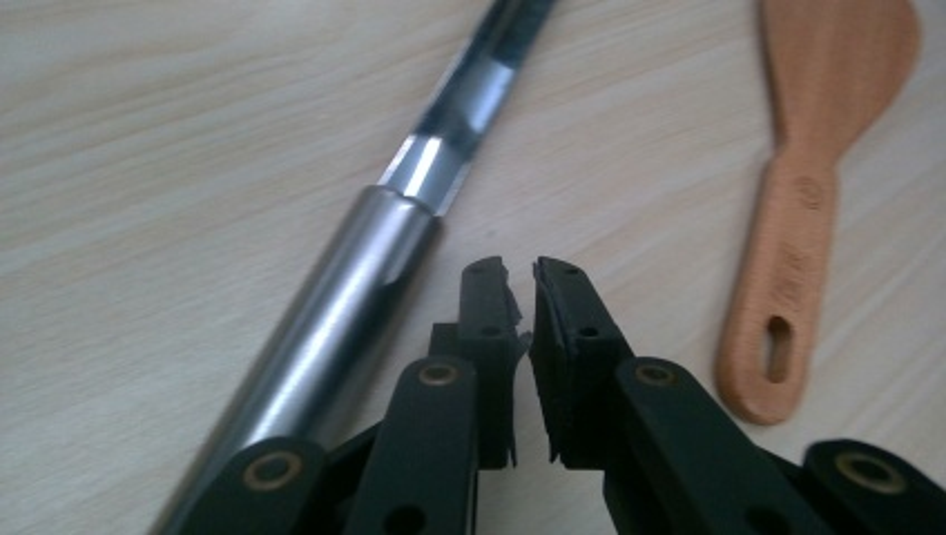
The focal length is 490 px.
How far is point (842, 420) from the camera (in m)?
0.144
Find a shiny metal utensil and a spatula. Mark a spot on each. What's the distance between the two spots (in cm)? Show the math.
Shiny metal utensil: at (291, 404), depth ≈ 10.2 cm
Spatula: at (842, 43), depth ≈ 19.9 cm
Difference across the image ≈ 22.7 cm
Depth difference = 19.9 - 10.2 = 9.7 cm
Straight-line distance = √(difference across the image² + depth difference²) = √(22.7² + 9.7²) = 24.7 cm
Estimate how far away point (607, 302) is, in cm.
13.6
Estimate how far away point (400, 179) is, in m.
0.130
